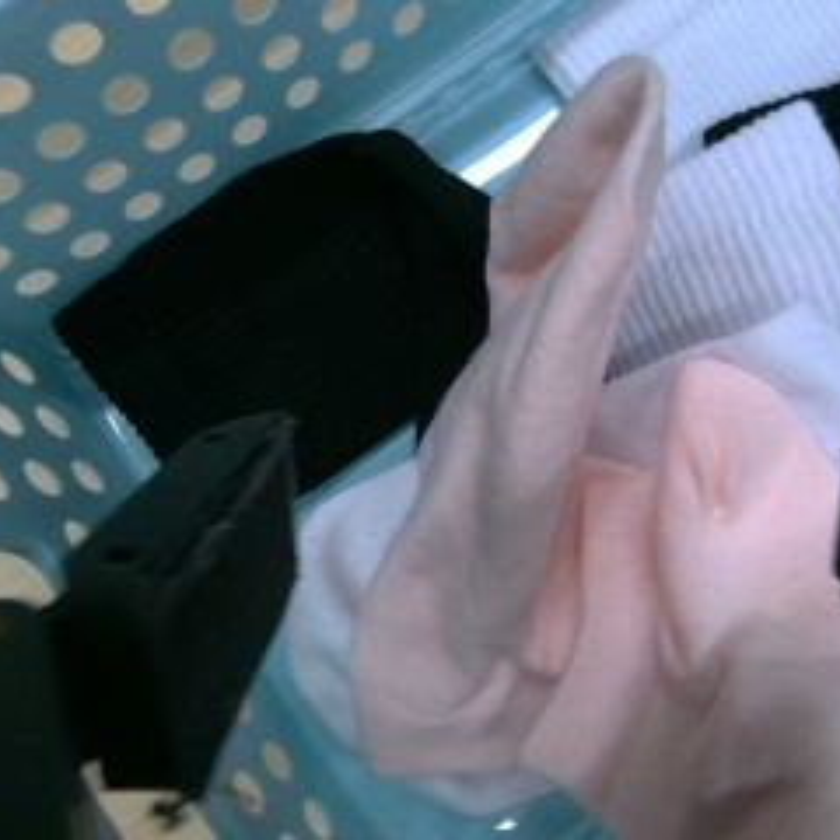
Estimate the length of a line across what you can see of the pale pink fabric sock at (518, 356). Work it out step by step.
Real size: about 14.2 cm
Endpoints: (428, 772), (575, 98)
Apparent size = sqrt((575 - 428)^2 + (772 - 98)^2) = 690 px
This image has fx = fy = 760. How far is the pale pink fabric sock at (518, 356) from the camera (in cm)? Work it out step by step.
Distance from the camera = focal length * real size / apparent size = 760 * 14.2 / 690 = 15.6 cm
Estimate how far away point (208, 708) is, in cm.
7.1
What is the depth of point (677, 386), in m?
0.16
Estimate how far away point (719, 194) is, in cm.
16.7
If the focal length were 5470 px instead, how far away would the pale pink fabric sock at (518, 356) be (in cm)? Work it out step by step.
Distance from the camera = focal length * real size / apparent size = 5470 * 14.2 / 690 = 112.6 cm
